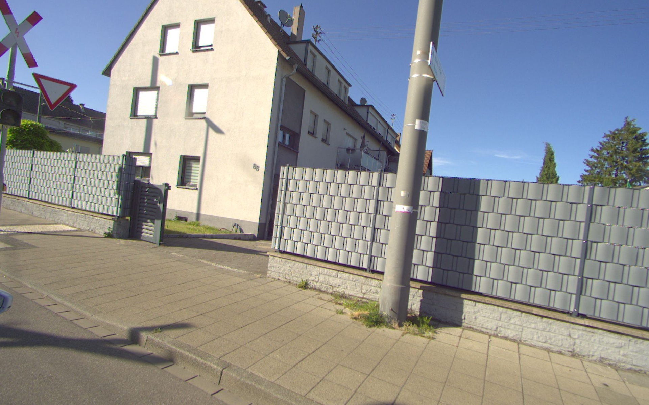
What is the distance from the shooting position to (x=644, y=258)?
354 centimetres

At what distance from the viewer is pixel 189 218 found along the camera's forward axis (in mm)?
14079

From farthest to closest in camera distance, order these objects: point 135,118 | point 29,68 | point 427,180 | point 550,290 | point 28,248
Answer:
point 135,118 > point 29,68 > point 28,248 > point 427,180 > point 550,290

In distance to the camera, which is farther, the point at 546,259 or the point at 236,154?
the point at 236,154

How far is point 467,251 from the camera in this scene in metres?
4.37

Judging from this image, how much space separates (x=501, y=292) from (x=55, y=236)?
30.3 ft

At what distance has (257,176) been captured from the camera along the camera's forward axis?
501 inches

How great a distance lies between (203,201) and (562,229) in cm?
1264

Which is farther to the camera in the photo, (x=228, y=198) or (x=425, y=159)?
(x=228, y=198)

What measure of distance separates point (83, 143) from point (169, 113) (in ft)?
142

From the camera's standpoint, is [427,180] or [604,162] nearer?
[427,180]

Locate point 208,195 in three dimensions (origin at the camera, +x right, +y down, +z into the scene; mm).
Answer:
(-4830, -620, 13710)

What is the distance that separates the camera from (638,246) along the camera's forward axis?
3566 millimetres

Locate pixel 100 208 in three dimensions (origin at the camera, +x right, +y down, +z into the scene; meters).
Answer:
(-5.68, -0.08, 8.40)

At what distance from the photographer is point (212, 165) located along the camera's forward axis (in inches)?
538

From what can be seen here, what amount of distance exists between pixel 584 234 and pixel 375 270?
2555 millimetres

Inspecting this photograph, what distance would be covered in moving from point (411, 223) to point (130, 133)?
1595 cm

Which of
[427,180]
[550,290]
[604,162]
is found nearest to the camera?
[550,290]

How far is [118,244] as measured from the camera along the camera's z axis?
7453 mm

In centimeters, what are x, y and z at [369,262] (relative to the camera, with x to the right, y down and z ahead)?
(64, 72, 495)

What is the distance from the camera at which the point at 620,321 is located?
3603 mm

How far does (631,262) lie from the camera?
3589 millimetres

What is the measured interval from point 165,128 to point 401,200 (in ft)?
45.2
